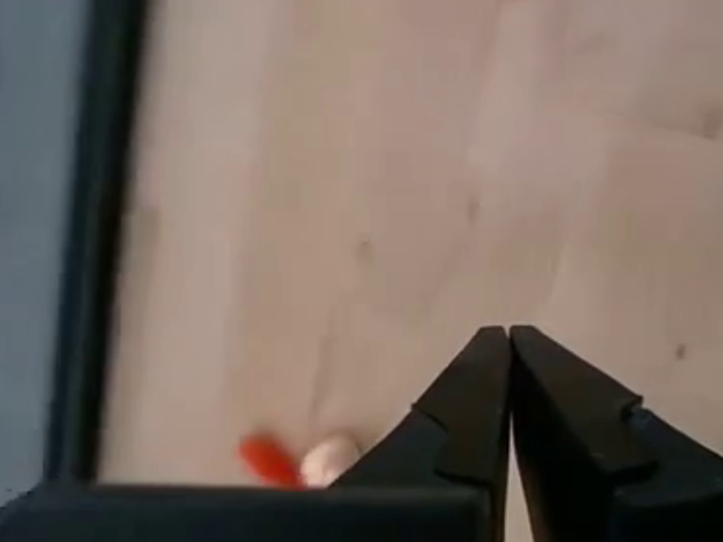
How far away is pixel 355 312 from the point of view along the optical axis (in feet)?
0.94

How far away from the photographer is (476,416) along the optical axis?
0.235 ft

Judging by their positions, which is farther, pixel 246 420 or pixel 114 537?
pixel 246 420

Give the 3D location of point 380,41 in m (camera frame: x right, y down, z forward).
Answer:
(0.008, -0.094, 0.259)

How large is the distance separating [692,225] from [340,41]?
16.1 cm

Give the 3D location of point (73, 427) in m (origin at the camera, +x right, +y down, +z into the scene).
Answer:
(-0.145, 0.079, 0.346)

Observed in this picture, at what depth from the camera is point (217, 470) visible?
330 millimetres

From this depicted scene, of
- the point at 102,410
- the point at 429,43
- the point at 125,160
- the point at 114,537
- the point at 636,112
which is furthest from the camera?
the point at 102,410

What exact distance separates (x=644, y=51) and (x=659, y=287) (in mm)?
90

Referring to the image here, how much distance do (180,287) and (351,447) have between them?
11.2cm

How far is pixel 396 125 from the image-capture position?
263 millimetres

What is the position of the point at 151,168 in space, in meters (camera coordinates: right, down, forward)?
(-0.098, -0.048, 0.313)

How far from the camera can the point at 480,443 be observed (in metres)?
0.07

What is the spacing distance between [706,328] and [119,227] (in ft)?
0.89

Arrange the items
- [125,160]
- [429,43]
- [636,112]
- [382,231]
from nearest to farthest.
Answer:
1. [636,112]
2. [429,43]
3. [382,231]
4. [125,160]

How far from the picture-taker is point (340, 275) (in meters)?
0.28

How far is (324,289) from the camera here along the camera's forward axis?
28.9cm

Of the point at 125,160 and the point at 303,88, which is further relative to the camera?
the point at 125,160

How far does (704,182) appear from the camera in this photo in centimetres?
22.0

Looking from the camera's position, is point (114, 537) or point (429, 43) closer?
point (114, 537)

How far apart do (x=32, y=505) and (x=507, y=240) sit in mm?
230

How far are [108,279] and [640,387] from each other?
0.841ft

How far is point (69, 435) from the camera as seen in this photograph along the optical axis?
0.35 meters
